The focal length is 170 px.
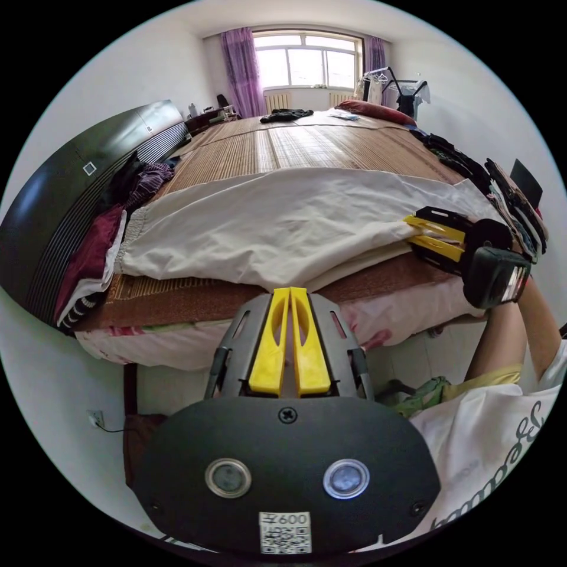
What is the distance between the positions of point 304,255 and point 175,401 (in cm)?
146.7

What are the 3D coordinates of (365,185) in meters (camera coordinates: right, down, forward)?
(0.283, -0.367, 0.492)

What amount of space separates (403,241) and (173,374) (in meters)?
1.628

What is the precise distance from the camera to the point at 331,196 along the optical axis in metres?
0.465

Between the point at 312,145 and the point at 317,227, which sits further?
the point at 312,145

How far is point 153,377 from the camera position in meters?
1.040

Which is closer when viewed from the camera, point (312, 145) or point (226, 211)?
point (226, 211)

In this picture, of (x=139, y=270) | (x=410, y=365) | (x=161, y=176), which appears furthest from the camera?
(x=410, y=365)

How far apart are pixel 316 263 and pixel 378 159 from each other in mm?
861

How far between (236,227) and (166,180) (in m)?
0.906

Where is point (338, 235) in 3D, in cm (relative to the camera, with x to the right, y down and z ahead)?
(13.1, -13.1, 39.2)

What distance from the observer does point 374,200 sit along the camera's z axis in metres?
0.457

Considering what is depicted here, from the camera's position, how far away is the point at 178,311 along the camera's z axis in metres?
0.368

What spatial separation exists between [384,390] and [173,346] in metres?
1.283

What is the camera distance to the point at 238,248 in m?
0.381

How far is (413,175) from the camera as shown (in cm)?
59.7

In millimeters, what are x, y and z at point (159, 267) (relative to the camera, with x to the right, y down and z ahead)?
(-347, -56, 377)

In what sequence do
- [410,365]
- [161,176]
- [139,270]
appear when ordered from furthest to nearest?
[410,365], [161,176], [139,270]

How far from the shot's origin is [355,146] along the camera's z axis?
0.762 metres

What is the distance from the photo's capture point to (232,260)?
361mm

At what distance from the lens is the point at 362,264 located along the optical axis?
0.355 meters

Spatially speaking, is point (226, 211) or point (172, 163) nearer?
point (226, 211)

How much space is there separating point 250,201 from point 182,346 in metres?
0.474
